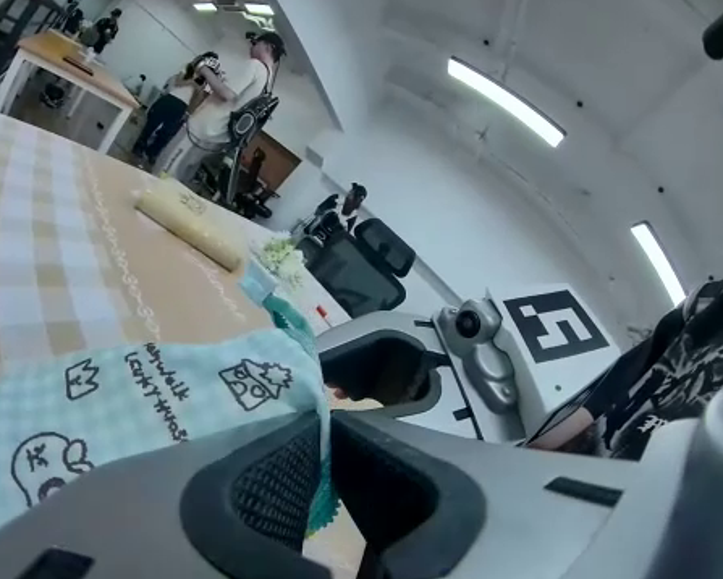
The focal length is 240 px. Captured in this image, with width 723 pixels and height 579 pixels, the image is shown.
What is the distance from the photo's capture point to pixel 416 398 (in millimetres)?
169

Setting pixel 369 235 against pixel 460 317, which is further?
pixel 369 235

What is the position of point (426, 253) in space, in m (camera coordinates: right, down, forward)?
(0.927, -0.518, 3.477)

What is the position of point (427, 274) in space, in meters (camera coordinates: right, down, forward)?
(0.947, -0.219, 3.485)

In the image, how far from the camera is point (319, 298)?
81.8 cm

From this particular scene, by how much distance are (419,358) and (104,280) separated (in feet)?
1.07

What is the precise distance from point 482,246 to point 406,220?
114.7cm

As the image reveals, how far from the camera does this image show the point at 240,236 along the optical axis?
1.629ft

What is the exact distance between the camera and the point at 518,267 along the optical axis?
10.848ft

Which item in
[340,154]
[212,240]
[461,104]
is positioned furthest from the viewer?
[340,154]

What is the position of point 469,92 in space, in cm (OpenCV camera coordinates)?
(147.6, -251.0, 260.7)

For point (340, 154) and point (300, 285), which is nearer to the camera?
point (300, 285)

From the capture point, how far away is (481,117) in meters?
2.80

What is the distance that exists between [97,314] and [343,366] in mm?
239

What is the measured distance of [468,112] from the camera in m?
2.90

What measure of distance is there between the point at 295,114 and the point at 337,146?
1.15m

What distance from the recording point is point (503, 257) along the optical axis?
3.33 m

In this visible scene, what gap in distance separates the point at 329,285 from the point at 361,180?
2.80 m

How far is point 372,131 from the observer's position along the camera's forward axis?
360.2 centimetres

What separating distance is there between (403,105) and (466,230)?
91.13 inches

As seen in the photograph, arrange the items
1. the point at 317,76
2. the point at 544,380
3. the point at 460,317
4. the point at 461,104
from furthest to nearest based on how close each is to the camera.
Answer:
the point at 461,104
the point at 317,76
the point at 460,317
the point at 544,380

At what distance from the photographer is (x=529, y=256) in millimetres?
3289

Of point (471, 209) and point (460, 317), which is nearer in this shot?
point (460, 317)
